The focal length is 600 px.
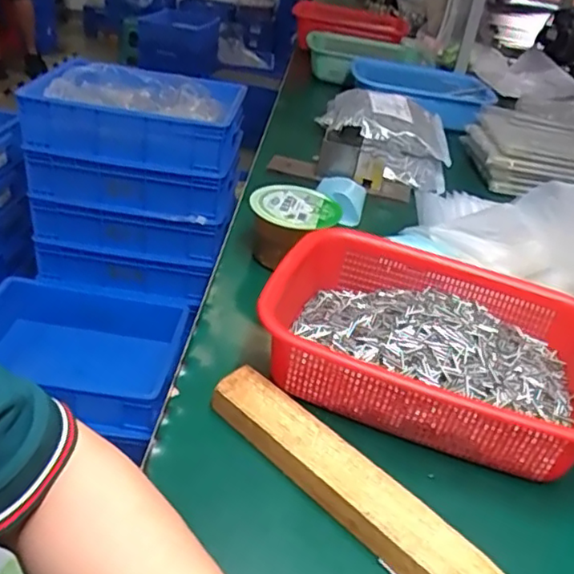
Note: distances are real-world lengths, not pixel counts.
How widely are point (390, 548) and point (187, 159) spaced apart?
904mm

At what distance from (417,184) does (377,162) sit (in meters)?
0.085

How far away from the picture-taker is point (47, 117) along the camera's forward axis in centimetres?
111.4

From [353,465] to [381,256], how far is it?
24.7 cm

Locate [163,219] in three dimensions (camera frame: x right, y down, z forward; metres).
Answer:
(-0.254, -0.139, 1.228)

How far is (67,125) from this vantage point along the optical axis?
1.122 meters

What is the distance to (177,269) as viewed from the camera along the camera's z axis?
1.285 m

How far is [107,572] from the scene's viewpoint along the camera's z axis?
0.298m

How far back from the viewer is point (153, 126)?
1.126 m

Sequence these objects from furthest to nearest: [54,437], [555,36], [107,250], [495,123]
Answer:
[555,36]
[107,250]
[495,123]
[54,437]

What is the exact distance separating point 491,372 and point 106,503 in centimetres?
31.1

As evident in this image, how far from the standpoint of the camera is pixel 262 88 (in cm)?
284.0

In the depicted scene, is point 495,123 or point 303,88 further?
point 303,88

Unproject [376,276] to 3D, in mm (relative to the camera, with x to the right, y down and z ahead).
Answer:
(91, -10, 611)

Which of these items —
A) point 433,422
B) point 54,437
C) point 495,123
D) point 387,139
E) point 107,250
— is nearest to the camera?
point 54,437

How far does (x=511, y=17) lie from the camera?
186.2 cm

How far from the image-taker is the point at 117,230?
125.6cm

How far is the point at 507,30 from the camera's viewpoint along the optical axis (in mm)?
1875

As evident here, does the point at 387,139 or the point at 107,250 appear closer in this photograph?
the point at 387,139

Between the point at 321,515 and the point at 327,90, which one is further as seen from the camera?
the point at 327,90

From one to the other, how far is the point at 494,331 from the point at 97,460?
362mm

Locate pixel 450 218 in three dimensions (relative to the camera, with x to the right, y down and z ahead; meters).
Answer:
(0.226, -0.095, 0.828)

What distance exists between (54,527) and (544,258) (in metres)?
0.595
